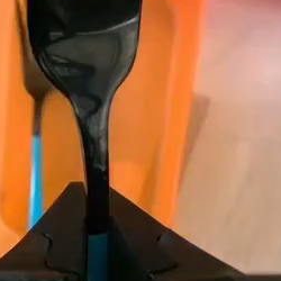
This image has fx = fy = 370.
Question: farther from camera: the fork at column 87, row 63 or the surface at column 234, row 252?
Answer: The surface at column 234, row 252.

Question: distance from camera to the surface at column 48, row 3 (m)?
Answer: 0.077 m.

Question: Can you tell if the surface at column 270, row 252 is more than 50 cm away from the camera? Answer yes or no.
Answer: No.

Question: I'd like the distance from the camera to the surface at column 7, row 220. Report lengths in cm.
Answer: 25.1 cm.

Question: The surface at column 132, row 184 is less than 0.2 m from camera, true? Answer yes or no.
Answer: No.

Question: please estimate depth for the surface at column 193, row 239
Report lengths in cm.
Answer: 24.7 cm.

